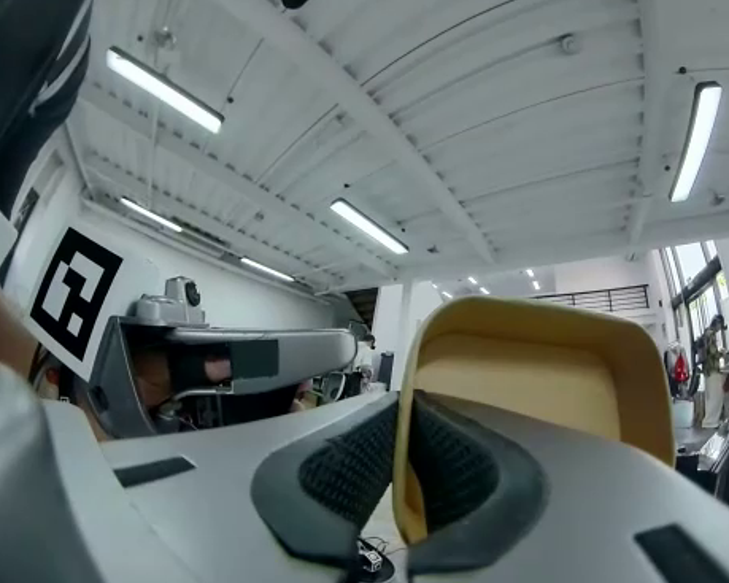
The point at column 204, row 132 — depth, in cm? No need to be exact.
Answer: 226
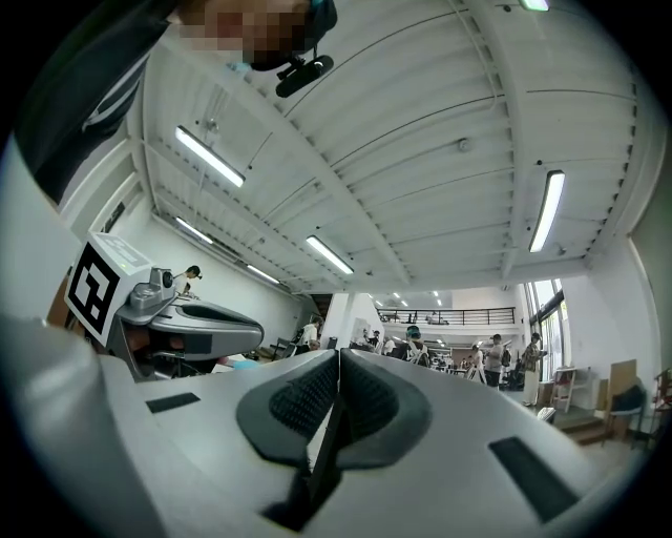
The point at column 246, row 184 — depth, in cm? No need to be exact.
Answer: 234
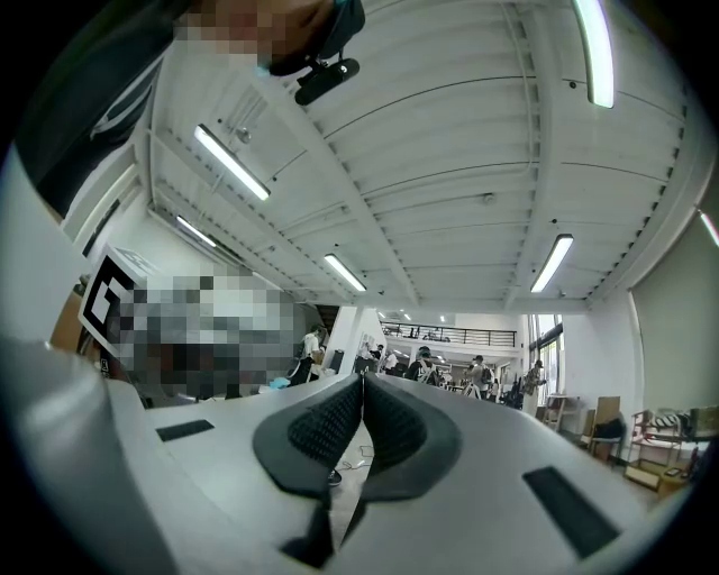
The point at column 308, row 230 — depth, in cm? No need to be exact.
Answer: 299
